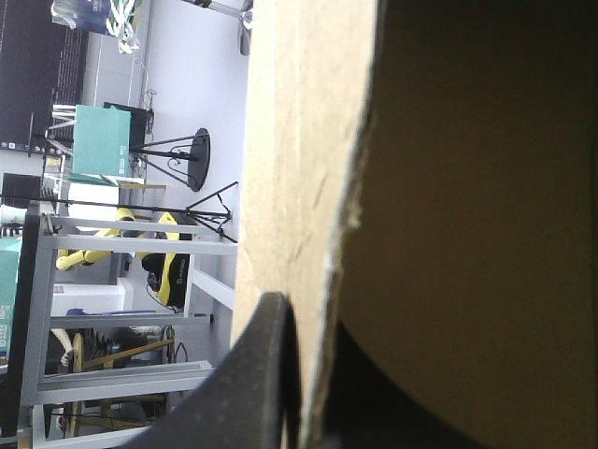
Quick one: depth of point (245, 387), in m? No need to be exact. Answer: Roughly 0.07 m.
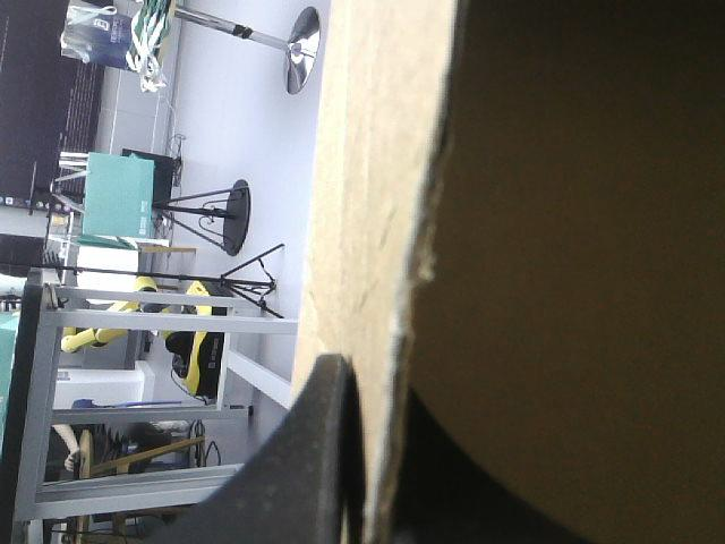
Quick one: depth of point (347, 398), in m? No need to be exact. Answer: Roughly 0.10 m.
